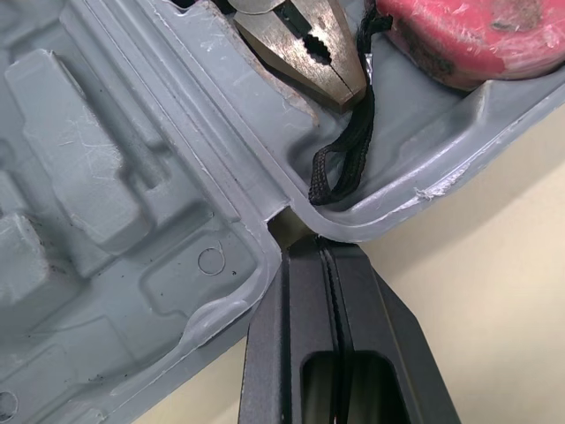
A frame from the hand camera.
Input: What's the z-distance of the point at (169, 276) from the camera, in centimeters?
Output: 9.9 cm
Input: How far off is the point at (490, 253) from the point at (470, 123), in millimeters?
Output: 37 mm
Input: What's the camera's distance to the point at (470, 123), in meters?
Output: 0.090 m
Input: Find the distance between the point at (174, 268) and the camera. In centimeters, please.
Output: 9.9 cm
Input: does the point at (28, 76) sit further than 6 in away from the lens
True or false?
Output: False
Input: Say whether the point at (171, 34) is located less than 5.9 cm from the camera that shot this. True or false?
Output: False
